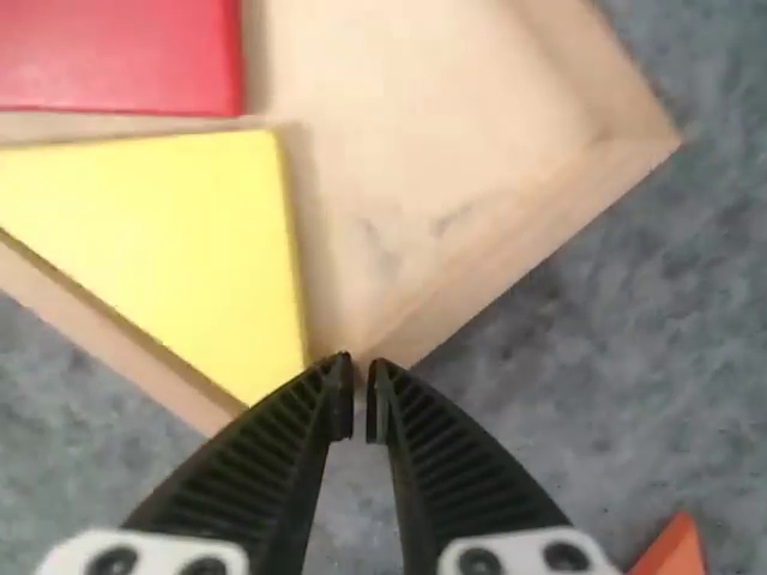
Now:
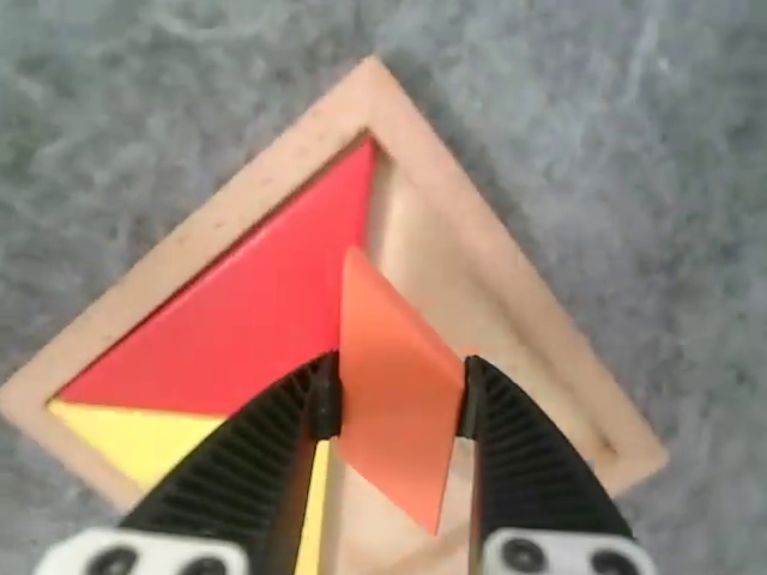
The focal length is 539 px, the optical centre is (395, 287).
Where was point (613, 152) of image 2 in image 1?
out of view
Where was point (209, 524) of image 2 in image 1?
on the gripper
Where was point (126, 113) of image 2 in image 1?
out of view
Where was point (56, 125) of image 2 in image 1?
out of view
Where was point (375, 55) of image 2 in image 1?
out of view
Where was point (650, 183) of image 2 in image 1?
out of view
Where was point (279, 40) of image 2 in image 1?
out of view
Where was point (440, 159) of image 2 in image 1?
out of view
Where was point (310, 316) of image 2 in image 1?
out of view
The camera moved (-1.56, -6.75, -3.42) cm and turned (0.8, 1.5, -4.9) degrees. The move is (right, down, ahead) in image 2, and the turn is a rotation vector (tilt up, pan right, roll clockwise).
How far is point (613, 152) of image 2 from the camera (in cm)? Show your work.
Same point in image 1: out of view, so can't triangulate
Depth by eye ≈ 12.3 cm
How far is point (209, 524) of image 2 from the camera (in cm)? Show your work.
Same point in image 1: it moves with the camera, so can't triangulate
Depth by eye ≈ 7.9 cm
